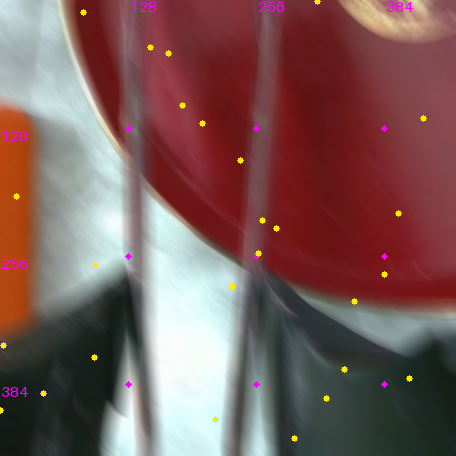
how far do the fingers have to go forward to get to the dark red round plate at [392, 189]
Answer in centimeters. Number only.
5.0
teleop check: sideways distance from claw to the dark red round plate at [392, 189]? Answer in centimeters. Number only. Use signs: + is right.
8.6
